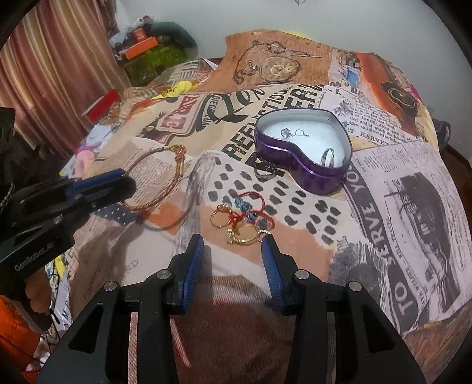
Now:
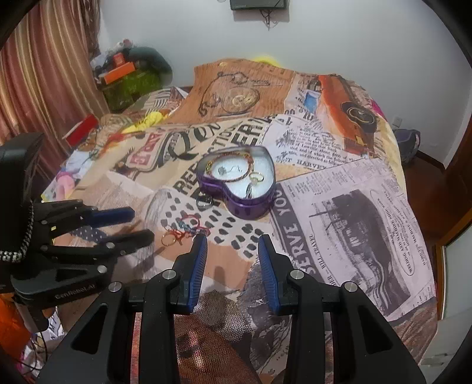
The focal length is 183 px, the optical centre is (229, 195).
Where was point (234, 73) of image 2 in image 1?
[270, 43]
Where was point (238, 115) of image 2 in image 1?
[279, 84]
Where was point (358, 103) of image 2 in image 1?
[399, 85]
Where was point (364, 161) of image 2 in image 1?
[420, 143]
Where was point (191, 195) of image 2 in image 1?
[246, 162]
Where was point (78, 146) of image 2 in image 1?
[100, 121]
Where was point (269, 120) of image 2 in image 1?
[319, 88]
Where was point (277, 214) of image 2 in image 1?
[351, 190]
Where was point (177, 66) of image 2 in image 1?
[202, 41]
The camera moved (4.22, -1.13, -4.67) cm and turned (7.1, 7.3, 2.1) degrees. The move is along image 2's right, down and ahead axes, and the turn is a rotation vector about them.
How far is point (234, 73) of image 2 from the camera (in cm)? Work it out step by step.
Same point in image 1: (270, 43)
Lens distortion: too large to triangulate
Depth by eye ≈ 57.0 cm
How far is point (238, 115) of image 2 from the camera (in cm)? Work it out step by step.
Same point in image 1: (279, 84)
Lens distortion: too large to triangulate
Depth by eye ≈ 51.6 cm
